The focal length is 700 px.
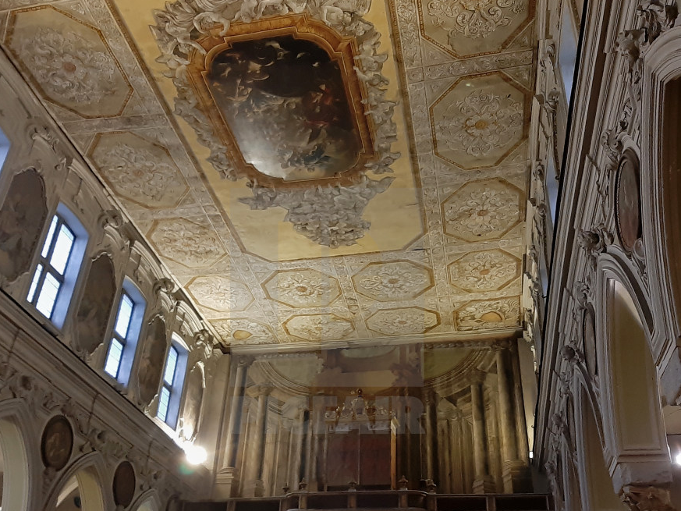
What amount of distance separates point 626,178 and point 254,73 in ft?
21.6

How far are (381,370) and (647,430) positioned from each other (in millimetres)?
11986

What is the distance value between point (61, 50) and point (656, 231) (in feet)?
29.6

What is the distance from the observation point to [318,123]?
1169cm

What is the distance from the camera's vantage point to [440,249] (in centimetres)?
1512

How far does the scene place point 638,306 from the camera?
5850 millimetres

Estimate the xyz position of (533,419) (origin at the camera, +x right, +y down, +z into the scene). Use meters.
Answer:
(4.65, 3.96, 16.95)

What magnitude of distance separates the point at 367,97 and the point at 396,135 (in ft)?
3.45

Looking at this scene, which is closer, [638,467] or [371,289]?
[638,467]

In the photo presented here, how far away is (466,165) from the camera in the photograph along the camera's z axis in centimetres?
1260

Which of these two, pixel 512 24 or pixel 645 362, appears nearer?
pixel 645 362

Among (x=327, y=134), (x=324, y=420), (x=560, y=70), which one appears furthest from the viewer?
(x=324, y=420)

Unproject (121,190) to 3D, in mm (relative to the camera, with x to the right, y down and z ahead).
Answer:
(-4270, -1260, 13629)

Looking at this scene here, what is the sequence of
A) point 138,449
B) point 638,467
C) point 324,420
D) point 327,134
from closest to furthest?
point 638,467 < point 327,134 < point 138,449 < point 324,420

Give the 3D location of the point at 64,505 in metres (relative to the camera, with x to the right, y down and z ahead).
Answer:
(-6.53, 5.90, 16.35)

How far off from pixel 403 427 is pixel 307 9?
1141 cm

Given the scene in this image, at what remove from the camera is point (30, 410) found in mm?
11096

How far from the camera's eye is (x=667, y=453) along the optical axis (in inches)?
287

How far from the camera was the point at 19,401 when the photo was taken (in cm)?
1076

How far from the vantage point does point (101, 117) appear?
1183 centimetres

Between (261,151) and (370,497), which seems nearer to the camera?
(261,151)

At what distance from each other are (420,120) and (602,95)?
17.9ft

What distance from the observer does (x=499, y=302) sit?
17.3 m
